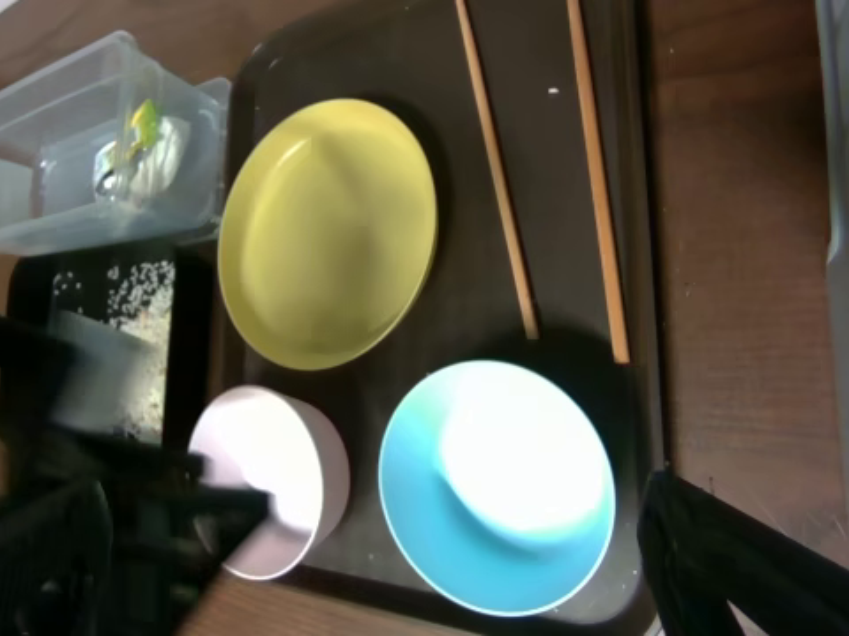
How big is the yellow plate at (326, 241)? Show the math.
Actual span ≈ 18.3 cm
Edges: (301, 368), (355, 101)
Span in the image = √((355 - 301)² + (368 - 101)²) = 272 px
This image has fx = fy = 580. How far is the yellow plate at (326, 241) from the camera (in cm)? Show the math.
Depth = focal length · actual span / span in the image = 580 · 18.3 / 272 = 39.0 cm
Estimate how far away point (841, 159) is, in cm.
23.7
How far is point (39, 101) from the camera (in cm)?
50.4
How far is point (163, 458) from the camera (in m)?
0.294
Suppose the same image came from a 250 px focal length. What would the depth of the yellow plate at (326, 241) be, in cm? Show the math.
Depth = focal length · actual span / span in the image = 250 · 18.3 / 272 = 16.8 cm
